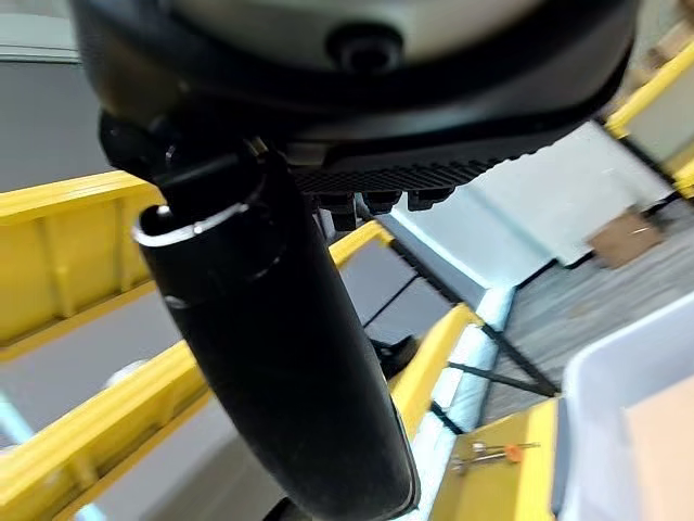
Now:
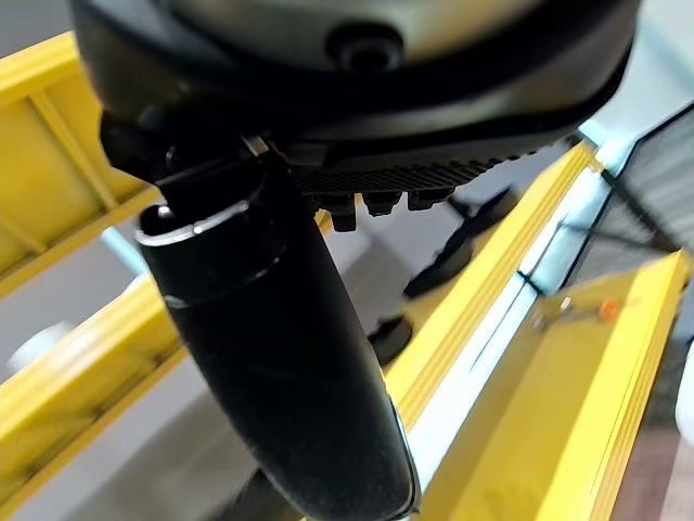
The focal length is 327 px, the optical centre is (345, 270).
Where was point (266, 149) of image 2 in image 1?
on the gripper
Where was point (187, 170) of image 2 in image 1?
on the gripper
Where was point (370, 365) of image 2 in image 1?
on the gripper
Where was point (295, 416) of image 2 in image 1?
on the gripper
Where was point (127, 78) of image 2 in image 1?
on the gripper
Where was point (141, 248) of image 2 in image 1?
on the gripper
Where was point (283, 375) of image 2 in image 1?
on the gripper
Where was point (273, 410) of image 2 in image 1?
on the gripper
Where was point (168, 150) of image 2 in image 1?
on the gripper
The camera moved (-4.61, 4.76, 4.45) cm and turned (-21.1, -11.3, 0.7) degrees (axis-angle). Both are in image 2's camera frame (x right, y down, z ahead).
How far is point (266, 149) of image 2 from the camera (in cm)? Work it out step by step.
Match in image 1: it moves with the camera, so can't triangulate
Depth by eye ≈ 5.7 cm
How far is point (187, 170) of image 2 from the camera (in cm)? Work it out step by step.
Match in image 1: it moves with the camera, so can't triangulate
Depth by eye ≈ 5.6 cm
